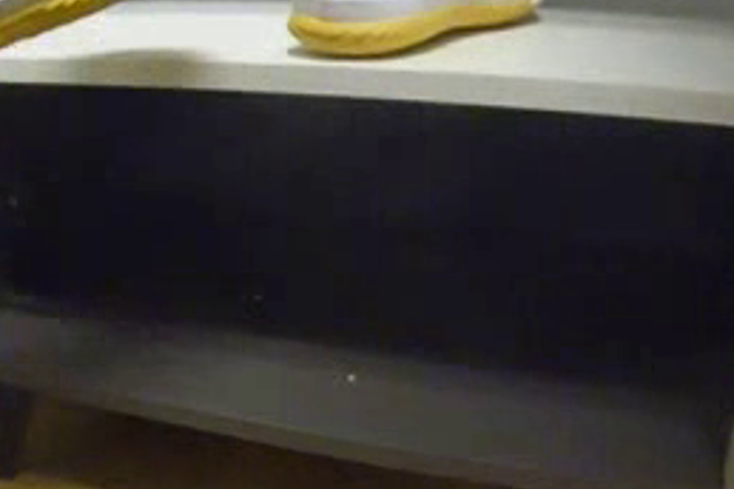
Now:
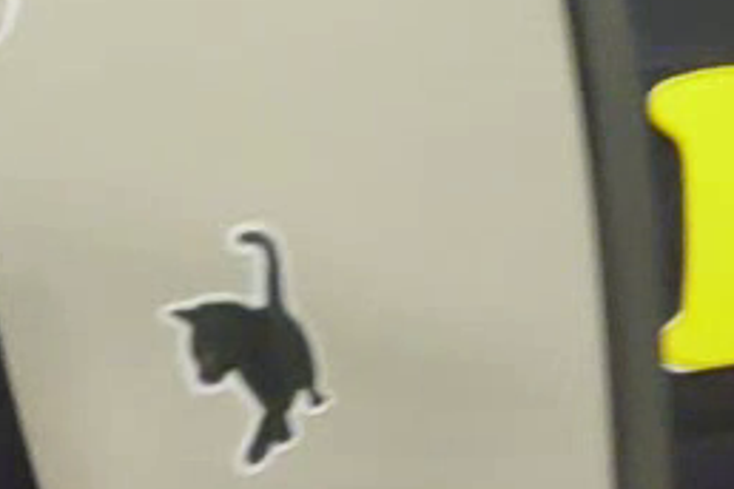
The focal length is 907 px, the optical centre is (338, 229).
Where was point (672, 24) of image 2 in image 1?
out of view
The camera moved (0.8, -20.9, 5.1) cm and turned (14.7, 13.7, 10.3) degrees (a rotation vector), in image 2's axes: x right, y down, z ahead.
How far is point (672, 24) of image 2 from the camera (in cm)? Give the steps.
In image 1: out of view, so can't triangulate
Estimated depth: about 76.5 cm
